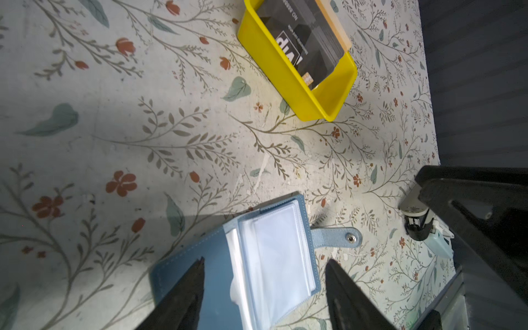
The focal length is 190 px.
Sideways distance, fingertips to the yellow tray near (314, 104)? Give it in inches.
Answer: right 2.0in
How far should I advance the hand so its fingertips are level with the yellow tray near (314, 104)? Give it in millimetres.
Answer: 123mm
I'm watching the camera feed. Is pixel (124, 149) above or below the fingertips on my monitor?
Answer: above
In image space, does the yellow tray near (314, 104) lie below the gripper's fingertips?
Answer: no
